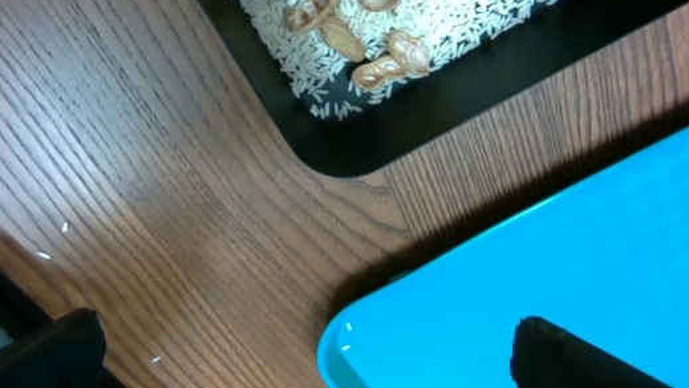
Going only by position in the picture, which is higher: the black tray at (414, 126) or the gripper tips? The black tray at (414, 126)
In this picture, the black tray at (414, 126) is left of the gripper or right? Right
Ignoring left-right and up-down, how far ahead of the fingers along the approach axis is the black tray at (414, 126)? Roughly 10 centimeters
